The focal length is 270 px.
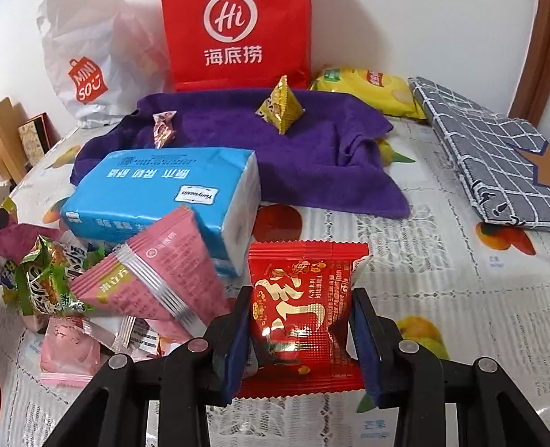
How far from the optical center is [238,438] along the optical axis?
0.362 feet

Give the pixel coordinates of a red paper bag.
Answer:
(236, 13)

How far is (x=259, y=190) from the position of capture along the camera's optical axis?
234 mm

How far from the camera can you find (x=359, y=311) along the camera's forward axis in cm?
9.5

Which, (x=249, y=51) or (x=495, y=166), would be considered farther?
(x=249, y=51)

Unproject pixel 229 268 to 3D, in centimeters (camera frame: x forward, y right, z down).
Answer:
(18.1, -3.1, 3.0)

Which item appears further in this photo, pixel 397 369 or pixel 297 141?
pixel 297 141

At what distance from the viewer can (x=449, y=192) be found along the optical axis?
0.239 m

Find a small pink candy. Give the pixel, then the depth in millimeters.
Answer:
[163, 128], 319 millimeters

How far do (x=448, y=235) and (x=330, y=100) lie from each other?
24.8cm

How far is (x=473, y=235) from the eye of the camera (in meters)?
0.198

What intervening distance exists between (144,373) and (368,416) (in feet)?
0.382

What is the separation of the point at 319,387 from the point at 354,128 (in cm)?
25.7

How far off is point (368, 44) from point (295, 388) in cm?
51.2

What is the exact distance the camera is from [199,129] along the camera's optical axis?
1.156ft

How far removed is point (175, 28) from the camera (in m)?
0.325

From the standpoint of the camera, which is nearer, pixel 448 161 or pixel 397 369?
pixel 397 369

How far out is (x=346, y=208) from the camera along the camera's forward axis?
0.752 feet

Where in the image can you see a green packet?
(51, 278)

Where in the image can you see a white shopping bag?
[90, 57]

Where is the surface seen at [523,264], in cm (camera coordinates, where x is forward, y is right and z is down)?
(16.9, 22.4, 3.8)

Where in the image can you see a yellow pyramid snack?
(283, 108)

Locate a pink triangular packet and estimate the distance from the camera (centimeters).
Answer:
(157,274), 12.1 centimeters
